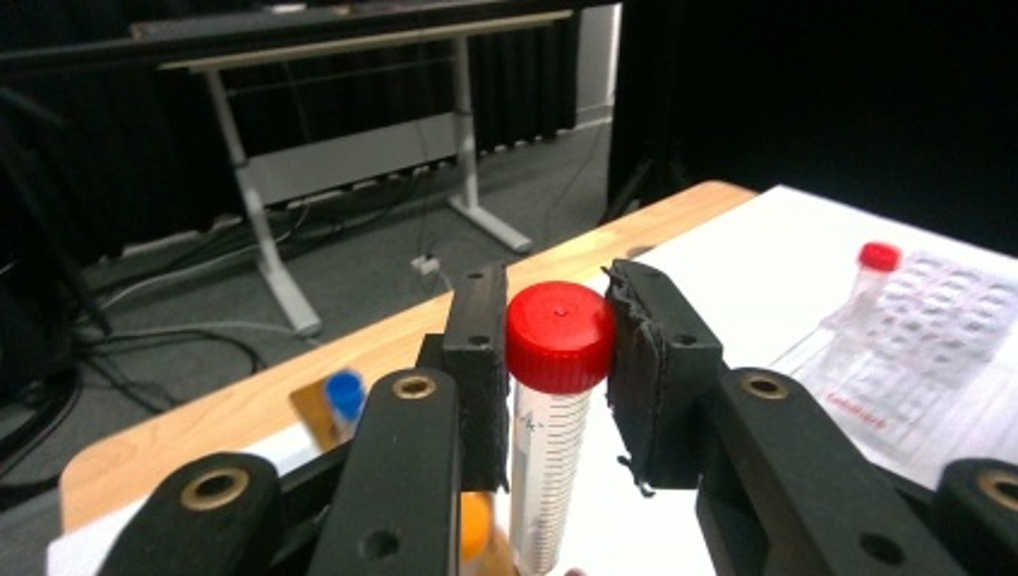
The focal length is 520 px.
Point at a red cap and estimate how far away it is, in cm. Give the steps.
Pixel: (560, 325)
Opposite edges: (560, 282), (560, 392)
Apparent size = 392 - 282 = 110 px
Real size ~ 2.0 cm
Depth = focal length * real size / apparent size = 520 * 2.0 / 110 = 9.5 cm
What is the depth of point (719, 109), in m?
1.376
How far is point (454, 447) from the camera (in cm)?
6.1
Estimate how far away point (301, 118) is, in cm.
185.5
